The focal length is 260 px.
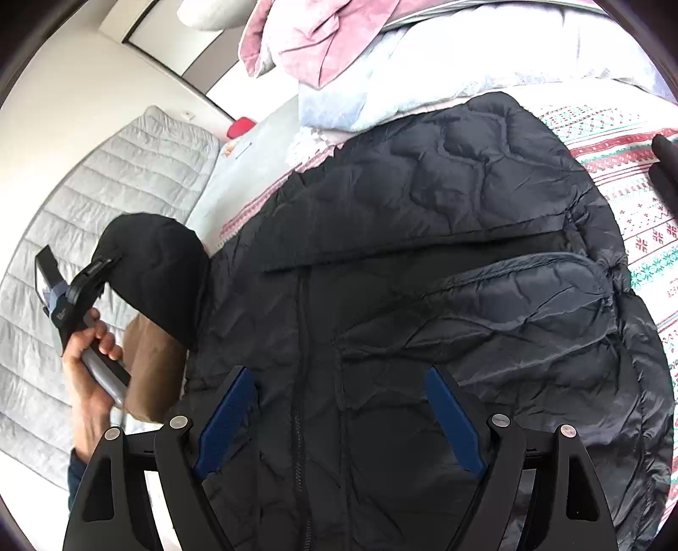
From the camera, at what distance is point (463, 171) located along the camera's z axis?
217 millimetres

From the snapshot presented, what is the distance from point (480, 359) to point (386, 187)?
0.204 m

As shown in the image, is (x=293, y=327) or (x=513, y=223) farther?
(x=293, y=327)

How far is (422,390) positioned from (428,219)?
14.8cm

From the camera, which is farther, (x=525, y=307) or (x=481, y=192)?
(x=481, y=192)

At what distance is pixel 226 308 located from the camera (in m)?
0.395

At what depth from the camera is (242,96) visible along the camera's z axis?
5.033 ft

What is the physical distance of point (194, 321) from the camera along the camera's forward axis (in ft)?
1.469

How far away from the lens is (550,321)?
12.8 centimetres

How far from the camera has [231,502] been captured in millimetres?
211

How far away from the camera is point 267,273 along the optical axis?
0.353 m

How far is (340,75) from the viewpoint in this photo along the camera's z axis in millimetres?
254

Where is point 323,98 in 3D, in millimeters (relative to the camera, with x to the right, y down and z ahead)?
(-25, -279, 292)

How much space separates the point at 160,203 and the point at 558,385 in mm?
1236

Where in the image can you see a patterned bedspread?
[627,212]

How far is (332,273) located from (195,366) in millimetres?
310

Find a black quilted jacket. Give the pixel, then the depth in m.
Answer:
(423, 237), 0.221 m

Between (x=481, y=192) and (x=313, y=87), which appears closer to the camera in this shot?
(x=481, y=192)

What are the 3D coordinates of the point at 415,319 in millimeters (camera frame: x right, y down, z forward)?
(53, 15, 183)
